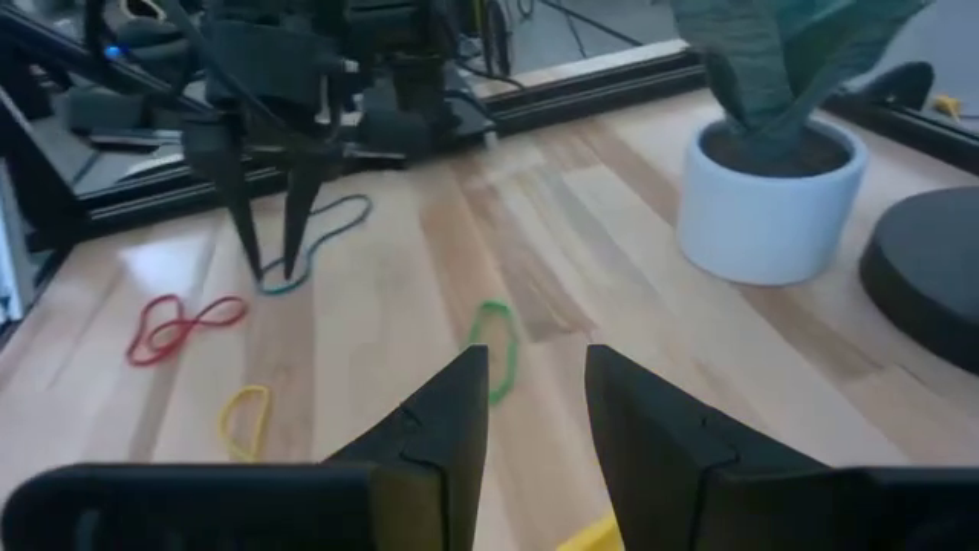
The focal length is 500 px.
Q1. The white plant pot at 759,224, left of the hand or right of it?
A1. Right.

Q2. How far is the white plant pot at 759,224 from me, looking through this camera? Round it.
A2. It's about 11 inches away.

